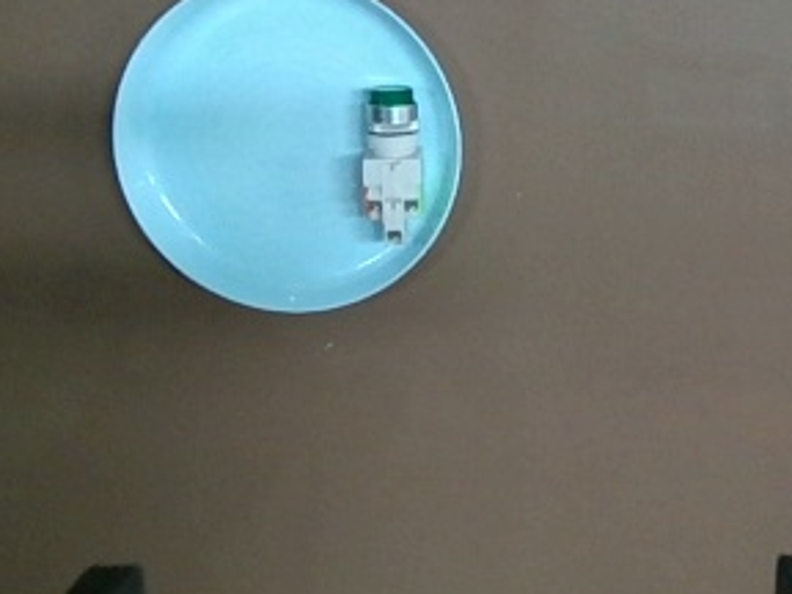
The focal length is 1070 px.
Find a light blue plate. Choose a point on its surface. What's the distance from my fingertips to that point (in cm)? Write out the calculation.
Where the fingertips would meet: pixel (467, 583), depth ≈ 16.4 cm
Light blue plate: pixel (240, 100), depth ≈ 57.5 cm
Forward = object depth - fingertip depth = 57.5 - 16.4 = 41.1 cm
Right of the fingertips ≈ -14.8 cm
Down from the fingertips ≈ -10.6 cm
Straight-line distance = √(forward² + right² + down²) = √(41.1² + (-14.8)² + (-10.6)²) = 45.0 cm
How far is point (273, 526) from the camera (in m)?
0.64
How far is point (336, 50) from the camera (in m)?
0.57
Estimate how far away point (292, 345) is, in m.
0.61
